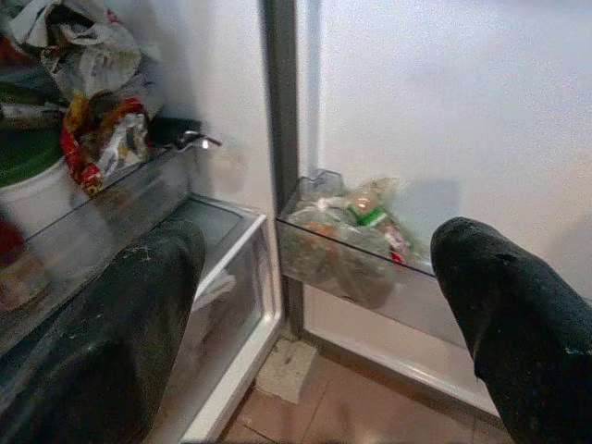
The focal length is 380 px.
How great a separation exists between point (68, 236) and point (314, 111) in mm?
322

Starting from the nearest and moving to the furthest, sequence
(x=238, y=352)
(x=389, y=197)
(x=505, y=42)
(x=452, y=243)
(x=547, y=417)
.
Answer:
(x=547, y=417) < (x=452, y=243) < (x=505, y=42) < (x=389, y=197) < (x=238, y=352)

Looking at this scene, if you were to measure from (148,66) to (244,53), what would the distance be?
15.6 centimetres

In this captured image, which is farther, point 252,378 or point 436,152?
point 252,378

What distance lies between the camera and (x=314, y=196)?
17.87 inches

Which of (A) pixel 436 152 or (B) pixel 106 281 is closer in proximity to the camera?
(B) pixel 106 281

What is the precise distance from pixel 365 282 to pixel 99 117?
1.235 ft

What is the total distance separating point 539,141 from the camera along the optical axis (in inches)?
13.67

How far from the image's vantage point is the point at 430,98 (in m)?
0.372

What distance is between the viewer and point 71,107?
0.424 meters

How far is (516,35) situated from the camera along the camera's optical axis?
0.309m

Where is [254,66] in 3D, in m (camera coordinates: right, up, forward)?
(-0.051, 0.180, 0.444)

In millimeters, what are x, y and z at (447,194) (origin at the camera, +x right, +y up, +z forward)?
(167, 28, 423)

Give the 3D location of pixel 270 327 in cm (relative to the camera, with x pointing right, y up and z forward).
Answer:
(-5.6, -22.0, 76.8)

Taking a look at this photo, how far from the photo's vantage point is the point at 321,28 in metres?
0.383

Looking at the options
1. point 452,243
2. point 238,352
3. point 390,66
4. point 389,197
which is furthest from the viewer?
point 238,352

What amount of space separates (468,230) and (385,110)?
0.335 meters

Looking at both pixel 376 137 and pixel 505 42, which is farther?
pixel 376 137

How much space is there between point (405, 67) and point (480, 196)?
6.22 inches

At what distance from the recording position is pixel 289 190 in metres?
0.521

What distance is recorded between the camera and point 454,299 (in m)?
0.091

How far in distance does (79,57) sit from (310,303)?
0.511 m

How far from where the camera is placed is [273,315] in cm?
77.4
